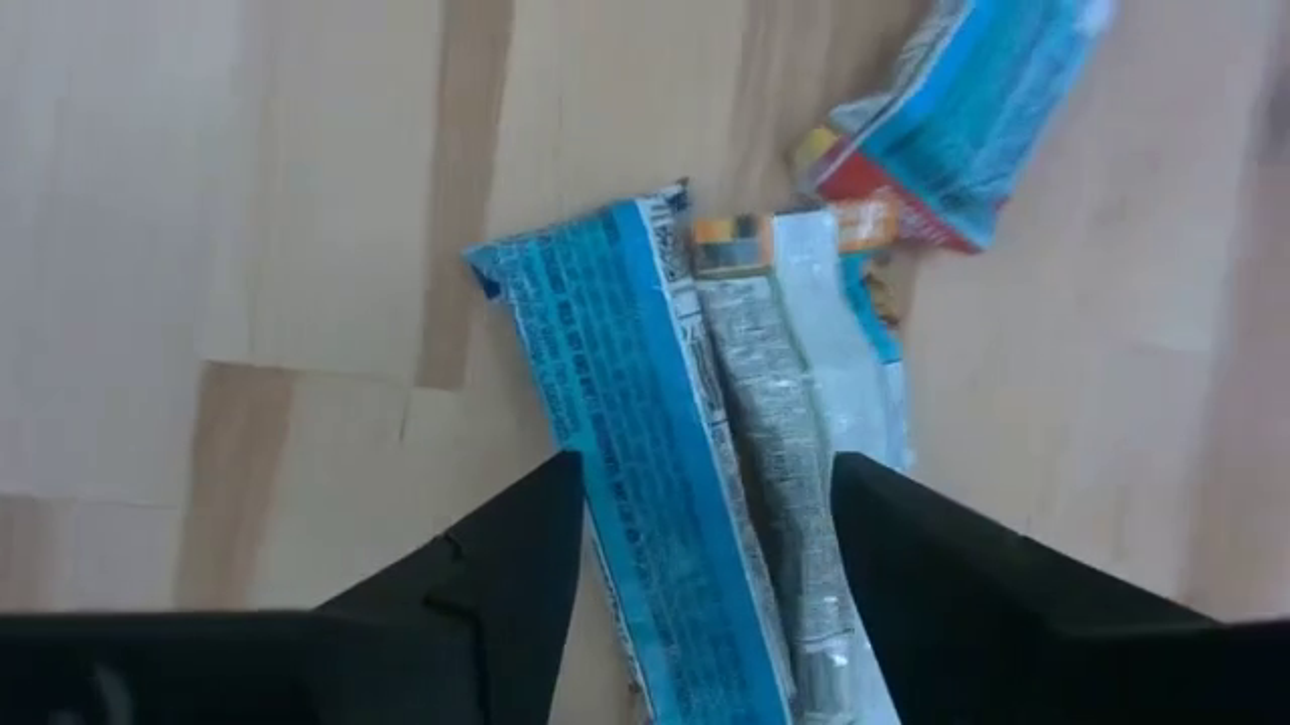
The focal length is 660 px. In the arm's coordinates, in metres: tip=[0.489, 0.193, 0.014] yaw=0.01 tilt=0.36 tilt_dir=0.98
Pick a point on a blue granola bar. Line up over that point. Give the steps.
Blue granola bar: at (656, 474)
Where the gripper would land: (709, 474)
Offset right in the picture ≈ -0.009 m
Offset up in the picture ≈ 0.000 m
Picture right, in the arm's axes = (cos(yaw), sin(yaw)) = (cos(0.01), sin(0.01)) = (1.000, 0.010)
Picture up, in the arm's axes = (-sin(yaw), cos(yaw)) = (-0.010, 1.000)
Move = offset right * picture right + offset up * picture up = -0.009 * (1.000, 0.010) + 0.000 * (-0.010, 1.000) = (-0.009, 0.000) m
Goal = tip + move = (0.489, 0.193) + (-0.009, 0.000) = (0.480, 0.193) m
Length of the move = sqrt((-0.009)^2 + 0.000^2) = 0.009 m
Already lined up (within 0.02 m)? 0.009 < 0.02, so yes
